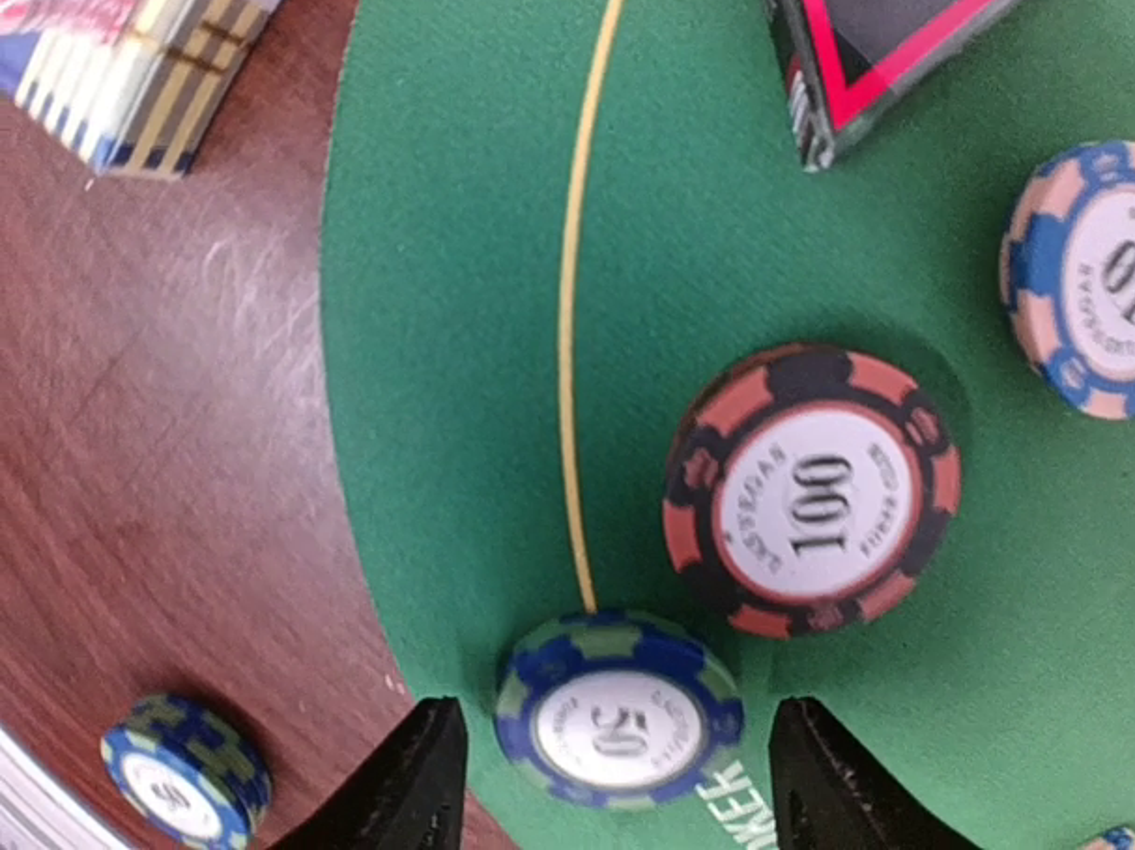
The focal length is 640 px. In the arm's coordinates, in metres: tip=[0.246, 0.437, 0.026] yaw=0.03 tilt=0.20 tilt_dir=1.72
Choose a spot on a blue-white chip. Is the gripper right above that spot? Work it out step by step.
Blue-white chip: at (621, 714)
Where the gripper would land: (617, 736)
Offset right in the picture ≈ 0.000 m
Offset up in the picture ≈ 0.007 m
Picture right, in the arm's axes = (cos(yaw), sin(yaw)) = (cos(0.03), sin(0.03)) = (1.000, 0.030)
Picture up, in the arm's axes = (-sin(yaw), cos(yaw)) = (-0.030, 1.000)
Move = offset right · picture right + offset up · picture up = 0.000 · (1.000, 0.030) + 0.007 · (-0.030, 1.000) = (0.000, 0.007) m
New position = tip + move = (0.246, 0.437) + (0.000, 0.007) = (0.246, 0.444) m
Length of the move = √(0.000² + 0.007²) = 0.007 m
Lined up (within 0.02 m)? 0.007 < 0.02, so yes
